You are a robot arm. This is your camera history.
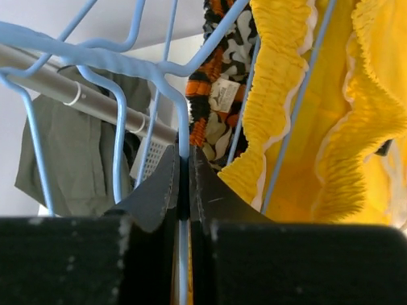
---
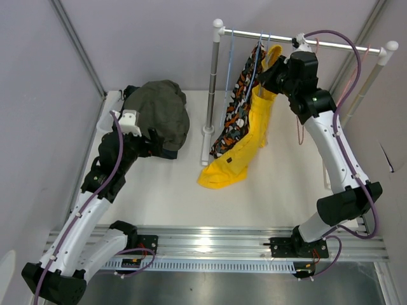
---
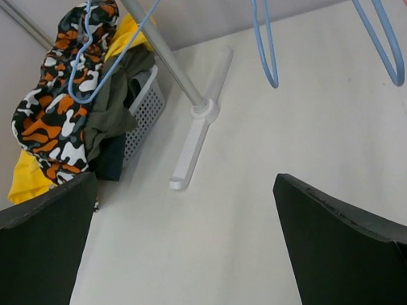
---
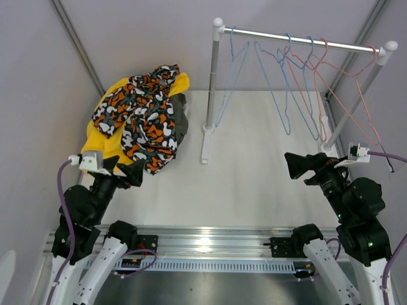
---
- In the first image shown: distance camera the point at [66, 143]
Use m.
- 0.487 m
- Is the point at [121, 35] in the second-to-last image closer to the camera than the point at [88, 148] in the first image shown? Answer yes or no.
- No
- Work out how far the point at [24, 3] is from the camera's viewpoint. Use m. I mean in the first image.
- 0.512 m
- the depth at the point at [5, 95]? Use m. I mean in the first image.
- 0.800 m
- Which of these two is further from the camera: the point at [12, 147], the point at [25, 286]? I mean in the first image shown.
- The point at [12, 147]
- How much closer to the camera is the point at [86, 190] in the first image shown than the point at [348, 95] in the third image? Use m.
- 0.099 m
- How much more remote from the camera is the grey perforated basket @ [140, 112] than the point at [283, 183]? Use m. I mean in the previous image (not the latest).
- 0.582 m
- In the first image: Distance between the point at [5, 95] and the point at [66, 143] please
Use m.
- 0.465 m
